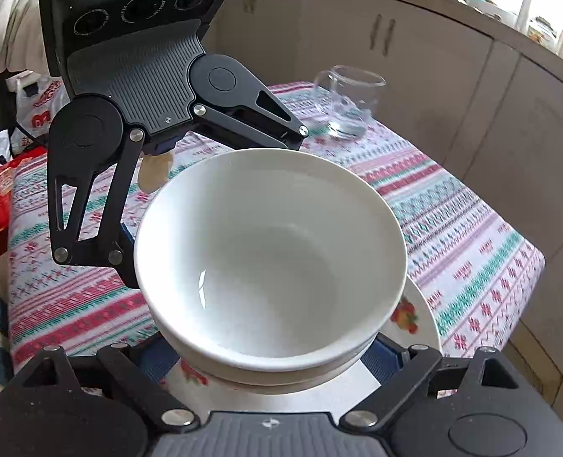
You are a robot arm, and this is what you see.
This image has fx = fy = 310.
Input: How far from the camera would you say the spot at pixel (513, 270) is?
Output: 0.297 metres.
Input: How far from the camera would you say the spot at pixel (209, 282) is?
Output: 0.134 metres.
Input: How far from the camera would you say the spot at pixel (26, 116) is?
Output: 0.929 metres.
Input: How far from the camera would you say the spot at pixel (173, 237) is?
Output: 0.121 metres.
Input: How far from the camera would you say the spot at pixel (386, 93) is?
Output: 0.963 metres.
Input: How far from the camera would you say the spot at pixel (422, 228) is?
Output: 0.330 metres.
